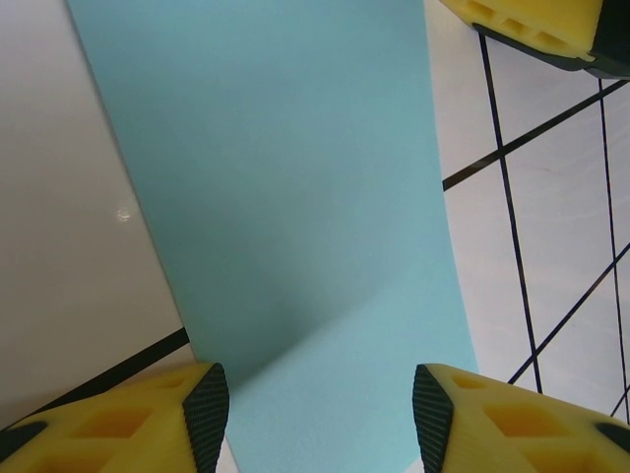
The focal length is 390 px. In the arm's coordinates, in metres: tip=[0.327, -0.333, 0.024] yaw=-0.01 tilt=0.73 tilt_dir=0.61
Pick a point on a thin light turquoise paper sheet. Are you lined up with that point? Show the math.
Thin light turquoise paper sheet: pixel (272, 120)
Going straight down, the gripper lands at: (286, 361)
Offset right in the picture ≈ -0.005 m
Offset up in the picture ≈ 0.064 m
Picture right, in the arm's axes = (cos(yaw), sin(yaw)) = (cos(-0.01), sin(-0.01)) = (1.000, -0.010)
Picture up, in the arm's axes = (-sin(yaw), cos(yaw)) = (0.010, 1.000)
Move = offset right × picture right + offset up × picture up = -0.005 × (1.000, -0.010) + 0.064 × (0.010, 1.000) = (-0.004, 0.064) m
Target = tip + move = (0.327, -0.333) + (-0.004, 0.064) = (0.323, -0.269) m
Length of the move = √((-0.004)² + 0.064²) = 0.064 m
Lined up (within 0.02 m)? 0.064 ≥ 0.02, so no
